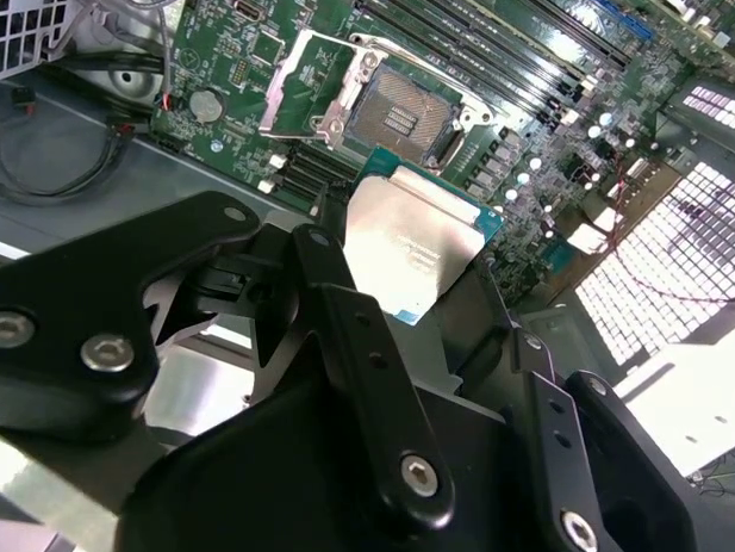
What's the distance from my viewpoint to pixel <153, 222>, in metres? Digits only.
0.092

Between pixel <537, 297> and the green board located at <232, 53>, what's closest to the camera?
green board located at <232, 53>

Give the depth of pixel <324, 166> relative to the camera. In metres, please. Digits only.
0.320

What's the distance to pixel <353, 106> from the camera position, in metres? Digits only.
0.297

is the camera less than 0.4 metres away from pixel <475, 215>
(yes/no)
yes

